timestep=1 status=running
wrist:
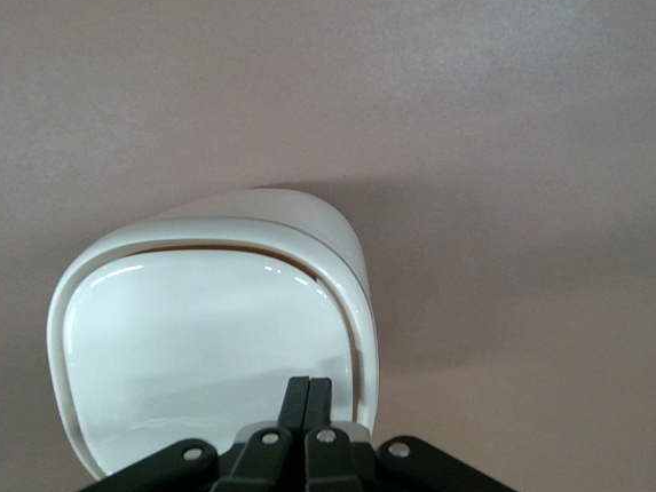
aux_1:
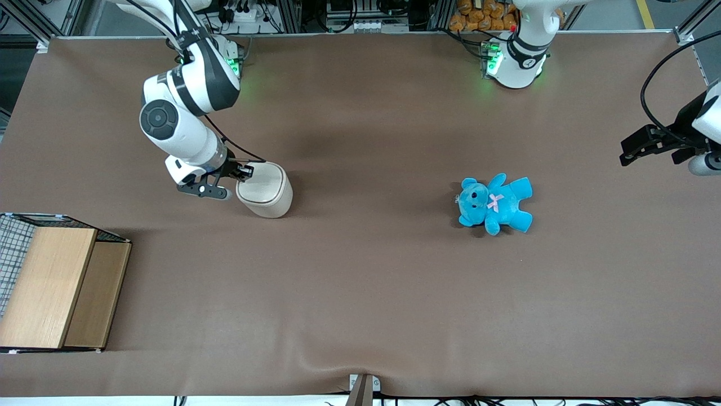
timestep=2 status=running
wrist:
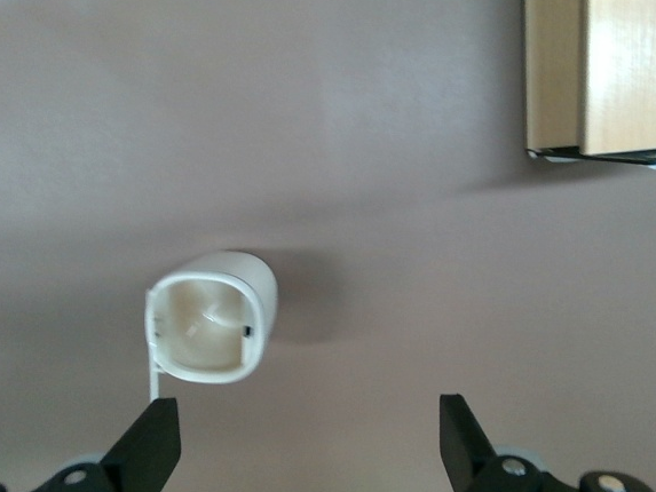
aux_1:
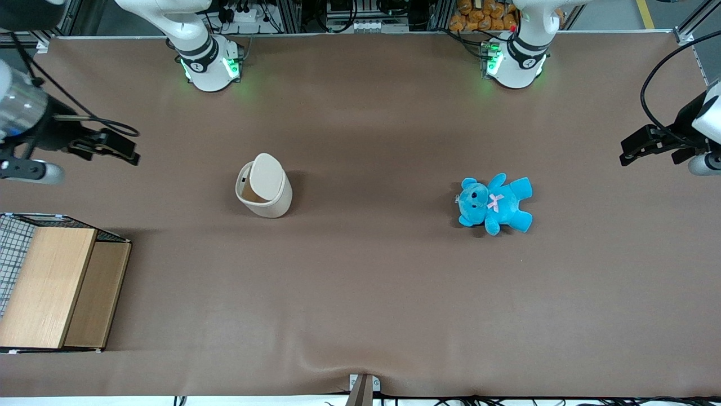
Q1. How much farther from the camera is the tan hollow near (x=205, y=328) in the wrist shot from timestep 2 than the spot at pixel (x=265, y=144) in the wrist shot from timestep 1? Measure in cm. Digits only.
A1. 32

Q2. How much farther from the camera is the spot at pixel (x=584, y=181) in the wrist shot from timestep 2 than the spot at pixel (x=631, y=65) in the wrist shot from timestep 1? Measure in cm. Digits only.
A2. 31

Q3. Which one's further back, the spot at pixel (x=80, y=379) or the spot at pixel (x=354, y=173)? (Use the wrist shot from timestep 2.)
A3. spot at pixel (x=80, y=379)

